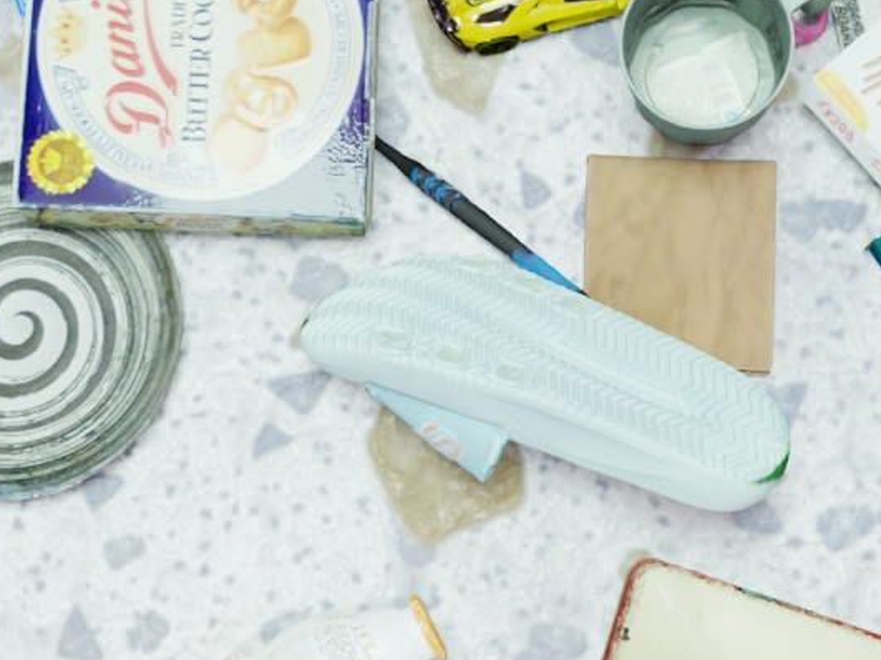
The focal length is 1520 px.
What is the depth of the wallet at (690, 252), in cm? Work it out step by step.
Endpoints: (750, 160), (752, 374)
True span ~ 11.2 cm
Span in pixels = sqrt((752 - 750)**2 + (374 - 160)**2) = 214 px
Depth = focal length * true span / span in pixels = 1520 * 11.2 / 214 = 79.6 cm
